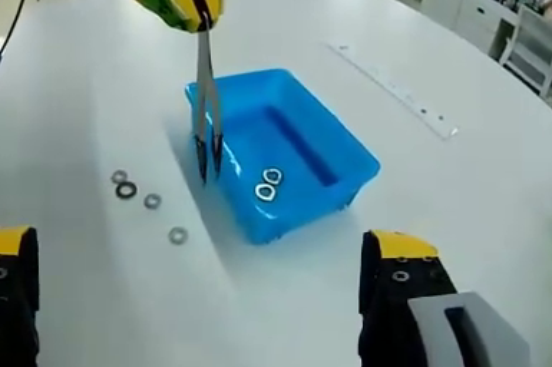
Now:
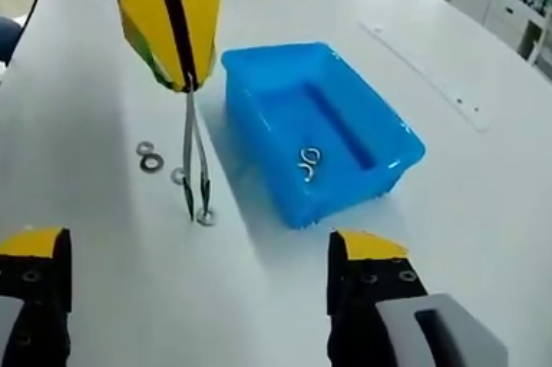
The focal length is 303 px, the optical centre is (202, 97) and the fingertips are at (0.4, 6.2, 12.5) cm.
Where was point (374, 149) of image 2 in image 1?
[334, 166]
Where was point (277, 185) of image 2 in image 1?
[241, 206]
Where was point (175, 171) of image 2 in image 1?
[148, 197]
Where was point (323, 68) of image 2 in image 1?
[283, 92]
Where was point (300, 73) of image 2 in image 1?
[262, 99]
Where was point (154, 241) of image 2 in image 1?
[130, 261]
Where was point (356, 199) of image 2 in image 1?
[317, 214]
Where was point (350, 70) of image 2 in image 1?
[308, 94]
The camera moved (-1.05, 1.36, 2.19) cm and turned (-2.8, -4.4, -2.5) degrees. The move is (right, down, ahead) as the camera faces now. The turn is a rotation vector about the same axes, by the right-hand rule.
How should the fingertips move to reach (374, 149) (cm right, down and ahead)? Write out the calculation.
Match in image 1: (334, 166)
Lens distortion: too large to triangulate
Depth ≈ 24.1 cm
Right of the camera ≈ 15.7 cm
Down from the camera ≈ 4.7 cm
From the fingertips = (right, down, depth) - fingertips = (15.7, 4.7, 24.1) - (0.4, 6.2, 12.5) = (15.3, -1.5, 11.6) cm
Between the fingers? no
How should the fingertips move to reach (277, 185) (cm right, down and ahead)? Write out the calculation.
Match in image 1: (241, 206)
Lens distortion: too large to triangulate
Depth ≈ 20.8 cm
Right of the camera ≈ 5.4 cm
Down from the camera ≈ 6.4 cm
From the fingertips = (right, down, depth) - fingertips = (5.4, 6.4, 20.8) - (0.4, 6.2, 12.5) = (5.0, 0.2, 8.3) cm
Between the fingers? no
